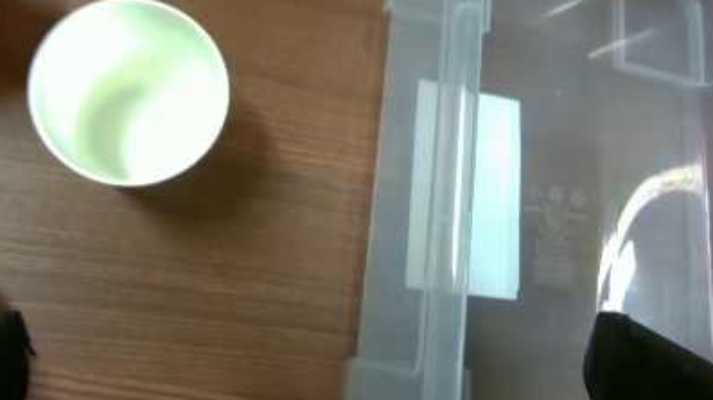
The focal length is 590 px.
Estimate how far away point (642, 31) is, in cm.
40.5
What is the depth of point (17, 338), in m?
0.09
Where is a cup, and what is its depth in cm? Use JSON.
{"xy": [126, 70], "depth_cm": 29.7}
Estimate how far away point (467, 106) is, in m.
0.21
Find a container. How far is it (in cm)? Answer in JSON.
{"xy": [629, 162], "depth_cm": 37.9}
